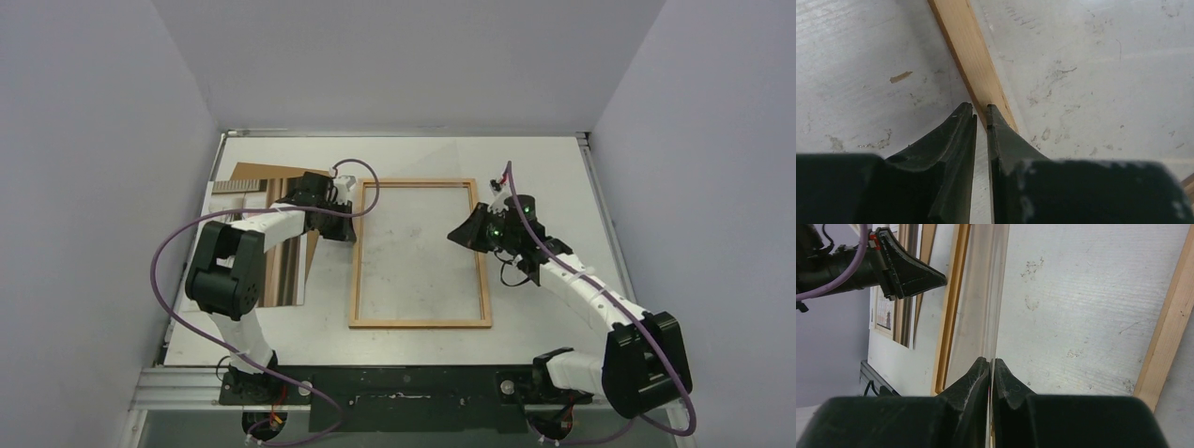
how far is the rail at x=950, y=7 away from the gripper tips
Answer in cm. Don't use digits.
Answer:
six centimetres
